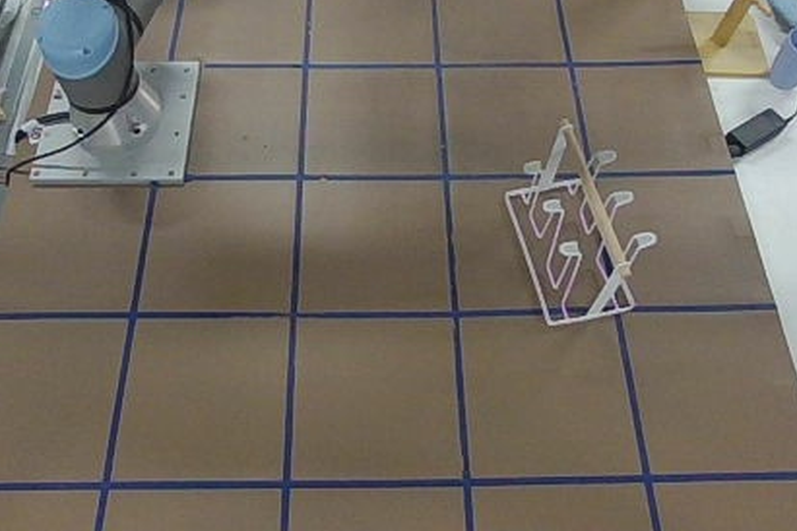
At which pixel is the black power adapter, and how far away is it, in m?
(741, 138), 1.280 m
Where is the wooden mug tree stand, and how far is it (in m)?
(739, 41), 1.402 m
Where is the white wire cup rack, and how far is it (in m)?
(578, 270), 1.087 m
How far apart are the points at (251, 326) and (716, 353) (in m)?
0.67
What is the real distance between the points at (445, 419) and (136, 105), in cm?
68.1
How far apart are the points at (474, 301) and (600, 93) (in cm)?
46.6
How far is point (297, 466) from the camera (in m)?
0.96
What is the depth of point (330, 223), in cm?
114.0
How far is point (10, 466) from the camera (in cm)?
95.8
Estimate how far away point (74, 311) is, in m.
1.06
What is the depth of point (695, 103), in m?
1.25
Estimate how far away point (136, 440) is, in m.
0.98
